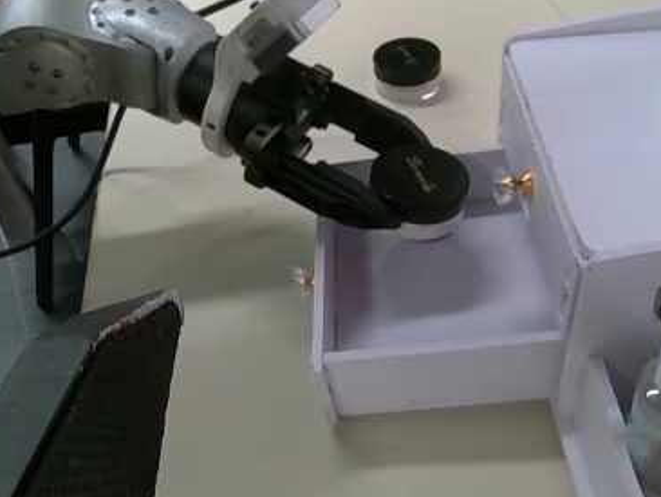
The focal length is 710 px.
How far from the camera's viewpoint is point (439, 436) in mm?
350

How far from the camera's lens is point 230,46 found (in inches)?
13.74

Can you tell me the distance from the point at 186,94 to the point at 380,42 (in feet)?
0.900

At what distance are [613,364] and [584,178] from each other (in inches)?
3.25

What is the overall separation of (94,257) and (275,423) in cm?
17.8

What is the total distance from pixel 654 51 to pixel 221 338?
27.8cm

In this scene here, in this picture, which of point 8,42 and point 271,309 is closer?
point 8,42

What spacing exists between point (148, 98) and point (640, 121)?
251mm

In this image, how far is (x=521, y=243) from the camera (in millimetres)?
406

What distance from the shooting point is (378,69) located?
0.543 m

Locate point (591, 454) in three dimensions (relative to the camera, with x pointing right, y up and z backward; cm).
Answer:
(11.4, -9.0, -30.5)

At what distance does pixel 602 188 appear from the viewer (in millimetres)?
287

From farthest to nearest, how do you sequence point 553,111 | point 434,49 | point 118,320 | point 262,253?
point 434,49 → point 262,253 → point 553,111 → point 118,320

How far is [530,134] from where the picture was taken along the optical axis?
0.330 m

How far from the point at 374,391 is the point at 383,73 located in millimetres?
282

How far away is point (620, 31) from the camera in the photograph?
0.366 metres

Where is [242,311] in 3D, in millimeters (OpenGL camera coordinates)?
(-51, -37, -418)

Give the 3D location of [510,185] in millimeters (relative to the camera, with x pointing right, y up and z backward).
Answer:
(85, 30, -333)

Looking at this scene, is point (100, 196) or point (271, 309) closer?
point (271, 309)

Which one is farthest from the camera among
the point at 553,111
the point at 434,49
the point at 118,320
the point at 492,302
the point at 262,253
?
the point at 434,49

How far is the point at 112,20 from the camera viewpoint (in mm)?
376

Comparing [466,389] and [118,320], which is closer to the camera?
[118,320]

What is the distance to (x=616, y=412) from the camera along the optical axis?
0.277 meters
